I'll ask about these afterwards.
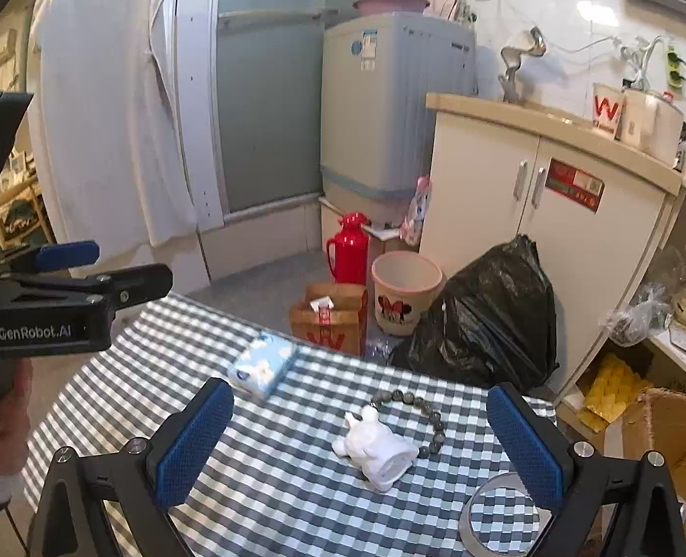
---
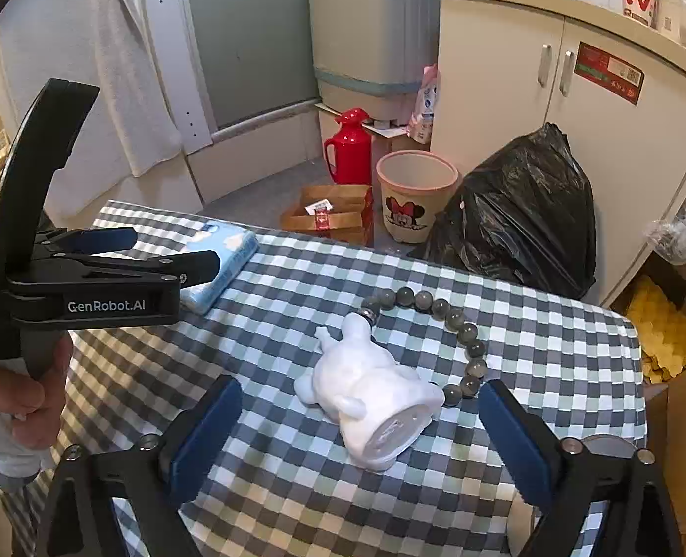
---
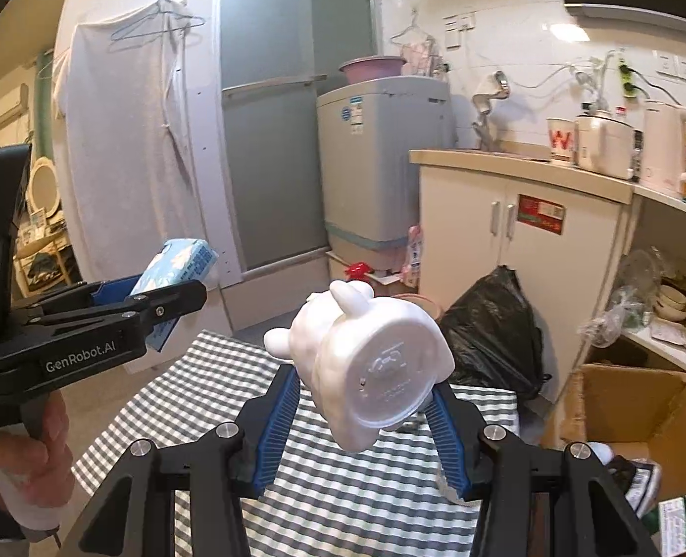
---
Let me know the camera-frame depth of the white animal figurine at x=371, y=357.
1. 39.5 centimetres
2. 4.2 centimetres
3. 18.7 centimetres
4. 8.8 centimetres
4.
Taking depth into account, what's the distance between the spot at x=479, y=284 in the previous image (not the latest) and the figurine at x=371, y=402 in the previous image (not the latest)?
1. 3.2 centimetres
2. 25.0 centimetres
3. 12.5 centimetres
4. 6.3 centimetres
3.
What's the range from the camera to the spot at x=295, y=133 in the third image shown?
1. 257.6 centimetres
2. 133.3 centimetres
2.
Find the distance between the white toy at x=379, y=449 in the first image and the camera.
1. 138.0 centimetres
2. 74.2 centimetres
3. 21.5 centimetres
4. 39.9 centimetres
3.
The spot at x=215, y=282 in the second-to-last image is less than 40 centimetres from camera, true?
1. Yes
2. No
1.
